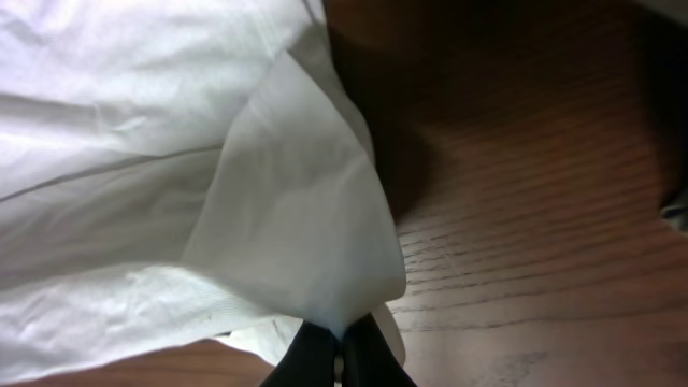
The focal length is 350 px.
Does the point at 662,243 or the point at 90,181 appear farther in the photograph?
the point at 90,181

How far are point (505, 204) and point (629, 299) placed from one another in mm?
67

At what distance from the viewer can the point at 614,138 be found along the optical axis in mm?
136

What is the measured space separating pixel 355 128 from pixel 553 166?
84mm

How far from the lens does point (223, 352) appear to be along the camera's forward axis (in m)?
0.215

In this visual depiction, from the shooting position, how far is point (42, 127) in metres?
0.197

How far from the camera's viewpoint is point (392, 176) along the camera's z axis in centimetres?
16.1

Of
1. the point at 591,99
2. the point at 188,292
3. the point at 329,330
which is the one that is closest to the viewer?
the point at 329,330

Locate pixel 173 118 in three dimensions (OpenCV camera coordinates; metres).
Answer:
(-0.085, -0.037, 0.177)

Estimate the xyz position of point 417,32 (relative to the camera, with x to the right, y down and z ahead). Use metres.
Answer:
(0.032, -0.065, 0.143)

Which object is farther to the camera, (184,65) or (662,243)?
(184,65)

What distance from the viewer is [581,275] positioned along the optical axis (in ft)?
0.499

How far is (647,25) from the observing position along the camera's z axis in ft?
0.407

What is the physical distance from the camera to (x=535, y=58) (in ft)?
0.443

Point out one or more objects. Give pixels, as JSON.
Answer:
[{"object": "cloth", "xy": [290, 215]}]

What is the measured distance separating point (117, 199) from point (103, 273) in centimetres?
4.9

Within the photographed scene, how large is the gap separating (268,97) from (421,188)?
3.21 inches

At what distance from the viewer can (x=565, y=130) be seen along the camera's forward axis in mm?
139
